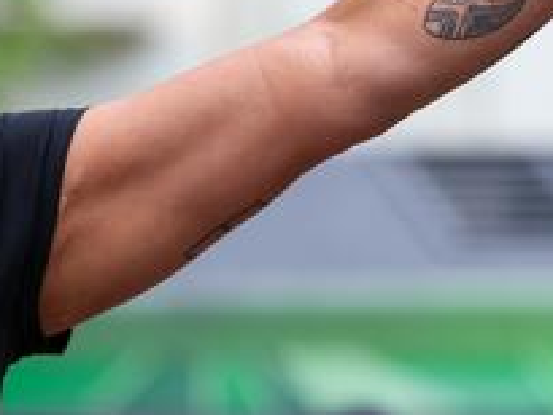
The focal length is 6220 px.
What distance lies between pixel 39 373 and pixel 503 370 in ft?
3.37

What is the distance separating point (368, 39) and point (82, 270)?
0.34 metres

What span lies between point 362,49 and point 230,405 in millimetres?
7754

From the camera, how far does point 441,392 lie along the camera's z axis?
13.1 metres

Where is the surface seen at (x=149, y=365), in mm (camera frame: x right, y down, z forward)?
(-275, 342, 13499)

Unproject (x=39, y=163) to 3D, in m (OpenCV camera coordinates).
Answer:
(-0.22, -0.04, 5.71)

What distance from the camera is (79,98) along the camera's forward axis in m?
32.8

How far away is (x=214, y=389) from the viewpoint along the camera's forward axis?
13.4m

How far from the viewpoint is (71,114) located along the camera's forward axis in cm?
577

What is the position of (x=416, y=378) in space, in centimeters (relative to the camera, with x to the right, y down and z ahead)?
(30, 36, 1322)

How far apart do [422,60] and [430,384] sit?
24.9 ft

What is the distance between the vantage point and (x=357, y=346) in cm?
1341

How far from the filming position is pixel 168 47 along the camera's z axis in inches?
1304

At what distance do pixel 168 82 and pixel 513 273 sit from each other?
8.00 metres

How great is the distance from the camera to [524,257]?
13832 millimetres

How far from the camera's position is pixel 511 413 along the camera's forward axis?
498 inches

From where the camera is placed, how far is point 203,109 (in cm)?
562
